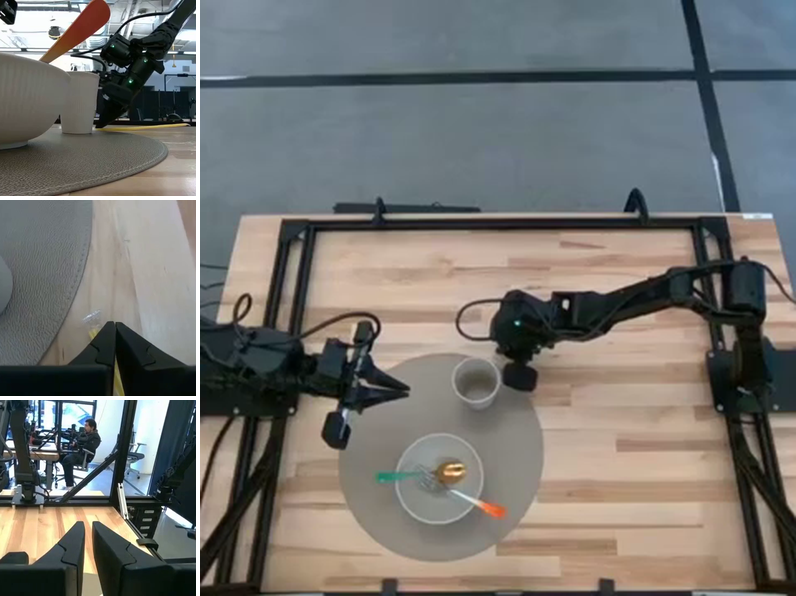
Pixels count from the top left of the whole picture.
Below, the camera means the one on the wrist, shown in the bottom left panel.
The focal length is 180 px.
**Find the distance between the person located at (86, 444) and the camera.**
approx. 9.7 ft

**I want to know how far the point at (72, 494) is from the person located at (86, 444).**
approx. 7.9 ft

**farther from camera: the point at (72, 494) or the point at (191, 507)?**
the point at (191, 507)

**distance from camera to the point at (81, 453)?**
approx. 9.8 ft

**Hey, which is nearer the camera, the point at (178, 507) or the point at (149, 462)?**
the point at (178, 507)

